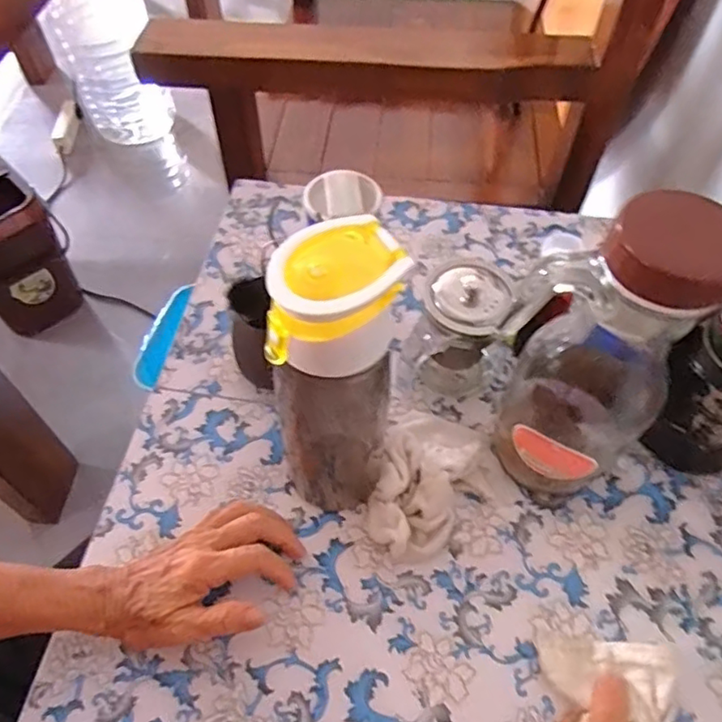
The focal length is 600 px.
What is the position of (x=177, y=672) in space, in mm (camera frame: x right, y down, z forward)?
(-127, 214, 409)

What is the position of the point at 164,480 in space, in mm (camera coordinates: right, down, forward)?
(-163, 98, 487)

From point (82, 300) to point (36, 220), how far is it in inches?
8.80

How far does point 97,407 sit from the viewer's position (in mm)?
1207

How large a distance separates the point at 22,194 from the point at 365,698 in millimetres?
1052

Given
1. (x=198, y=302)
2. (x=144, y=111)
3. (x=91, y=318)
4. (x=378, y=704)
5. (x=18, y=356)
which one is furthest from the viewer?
(x=144, y=111)

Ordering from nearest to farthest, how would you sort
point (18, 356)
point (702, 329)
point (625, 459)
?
point (702, 329) < point (625, 459) < point (18, 356)

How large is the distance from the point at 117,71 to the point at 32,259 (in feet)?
2.123

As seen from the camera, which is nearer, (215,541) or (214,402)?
(215,541)

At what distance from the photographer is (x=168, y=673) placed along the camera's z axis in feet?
1.340

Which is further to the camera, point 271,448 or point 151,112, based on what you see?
point 151,112

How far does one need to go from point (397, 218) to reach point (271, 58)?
251 millimetres

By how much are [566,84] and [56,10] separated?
1308mm

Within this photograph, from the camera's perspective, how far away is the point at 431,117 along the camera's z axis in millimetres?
1133

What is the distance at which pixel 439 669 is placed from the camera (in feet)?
1.368

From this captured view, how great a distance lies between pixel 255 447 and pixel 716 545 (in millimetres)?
370

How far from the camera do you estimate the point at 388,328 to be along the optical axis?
0.310 meters

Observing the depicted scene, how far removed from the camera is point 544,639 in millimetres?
428

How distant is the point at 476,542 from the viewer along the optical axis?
46.7cm

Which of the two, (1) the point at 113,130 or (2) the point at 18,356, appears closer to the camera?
(2) the point at 18,356

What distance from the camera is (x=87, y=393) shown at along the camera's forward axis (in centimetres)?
120.5

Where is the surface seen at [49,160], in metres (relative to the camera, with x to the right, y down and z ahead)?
(-0.846, -0.545, 1.579)

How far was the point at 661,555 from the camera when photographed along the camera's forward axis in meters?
0.467
